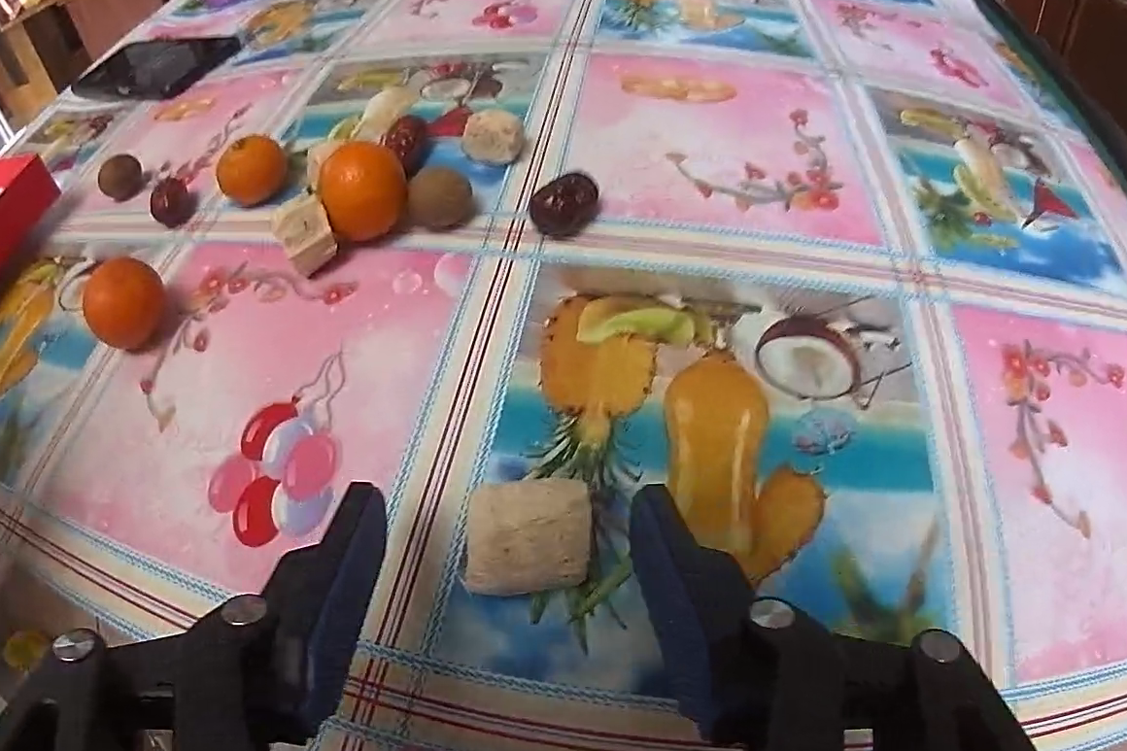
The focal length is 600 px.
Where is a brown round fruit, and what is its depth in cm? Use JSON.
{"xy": [119, 178], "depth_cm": 25.6}
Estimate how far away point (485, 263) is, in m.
0.197
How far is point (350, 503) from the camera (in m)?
0.108
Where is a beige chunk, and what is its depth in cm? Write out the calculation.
Pixel: (530, 529)
Edge pixels: (465, 537), (590, 537)
Apparent size = 590 - 465 = 125 px
Real size ~ 2.6 cm
Depth = focal length * real size / apparent size = 600 * 2.6 / 125 = 12.5 cm
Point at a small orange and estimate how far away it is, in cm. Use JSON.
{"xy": [250, 174], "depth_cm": 22.3}
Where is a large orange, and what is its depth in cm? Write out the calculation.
Pixel: (362, 187)
Edge pixels: (324, 207), (403, 170)
Apparent size = sqrt((403 - 324)**2 + (207 - 170)**2) = 87 px
Real size ~ 2.9 cm
Depth = focal length * real size / apparent size = 600 * 2.9 / 87 = 20.0 cm
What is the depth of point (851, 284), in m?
0.173
